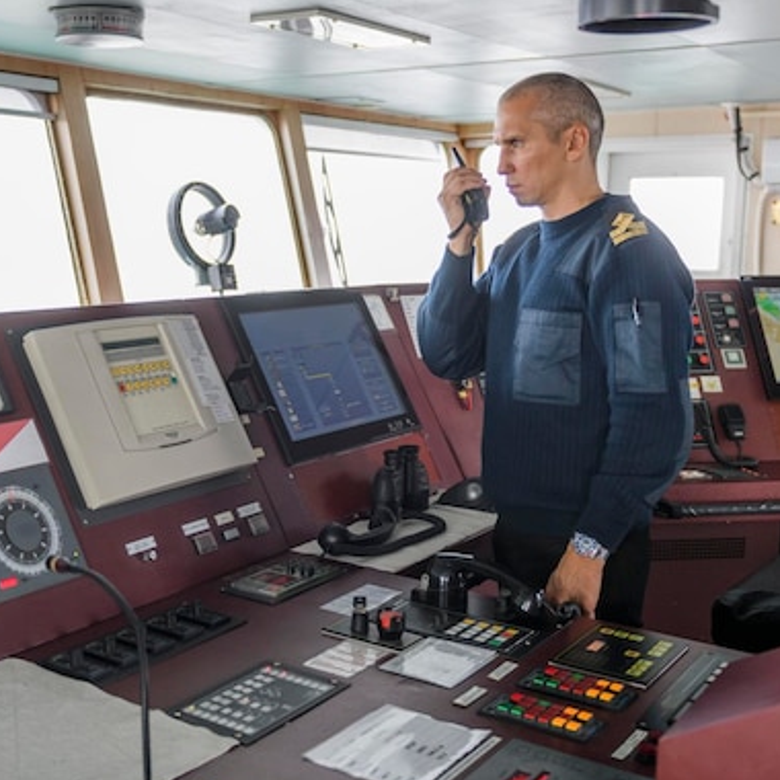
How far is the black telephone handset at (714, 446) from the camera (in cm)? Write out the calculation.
Endpoints: (694, 403), (752, 473)
Actual span ≈ 28.3 cm
Span in pixels = √((752 - 694)² + (473 - 403)²) = 91 px
Focal length ≈ 1050 px
Depth = focal length × actual span / span in pixels = 1050 × 28.3 / 91 = 326.5 cm
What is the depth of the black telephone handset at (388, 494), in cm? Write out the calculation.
Endpoints: (317, 536), (430, 494)
Actual span ≈ 27.5 cm
Span in pixels = √((430 - 317)² + (536 - 494)²) = 121 px
Depth = focal length × actual span / span in pixels = 1050 × 27.5 / 121 = 238.6 cm
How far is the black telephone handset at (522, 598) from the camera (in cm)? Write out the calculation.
Endpoints: (421, 586), (580, 612)
Actual span ≈ 28.1 cm
Span in pixels = √((580 - 421)² + (612 - 586)²) = 161 px
Depth = focal length × actual span / span in pixels = 1050 × 28.1 / 161 = 183.3 cm
